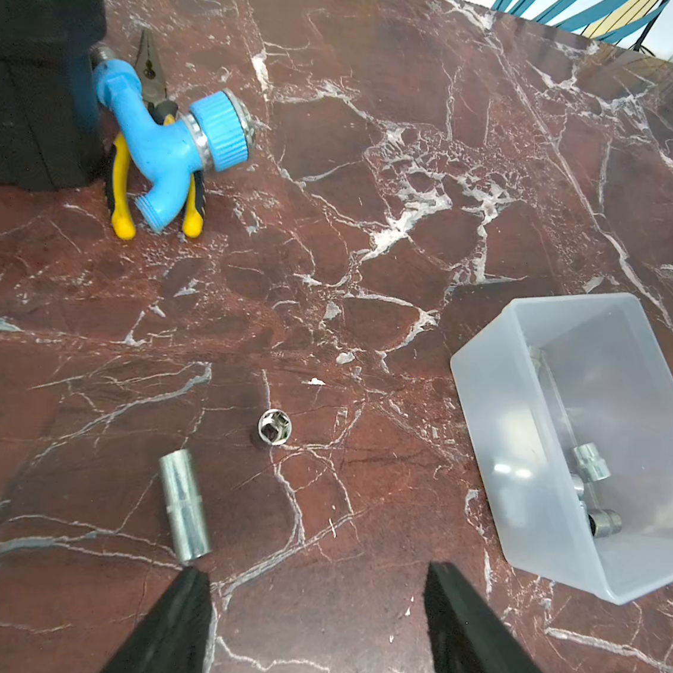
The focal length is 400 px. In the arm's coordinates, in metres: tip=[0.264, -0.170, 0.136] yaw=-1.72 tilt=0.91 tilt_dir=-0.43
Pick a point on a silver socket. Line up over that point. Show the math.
Silver socket: pixel (178, 475)
Spot straight below the gripper: (235, 553)
Offset right in the picture ≈ -0.032 m
Offset up in the picture ≈ 0.034 m
Picture right, in the arm's axes = (cos(yaw), sin(yaw)) = (cos(-1.72), sin(-1.72)) = (-0.149, -0.989)
Picture up, in the arm's axes = (-sin(yaw), cos(yaw)) = (0.989, -0.149)
Move = offset right × picture right + offset up × picture up = -0.032 × (-0.149, -0.989) + 0.034 × (0.989, -0.149) = (0.038, 0.027) m
Target = tip + move = (0.264, -0.170) + (0.038, 0.027) = (0.302, -0.143) m
Distance to move = √(0.038² + 0.027²) = 0.047 m
Lined up already (within 0.02 m)? 0.047 ≥ 0.02, so no
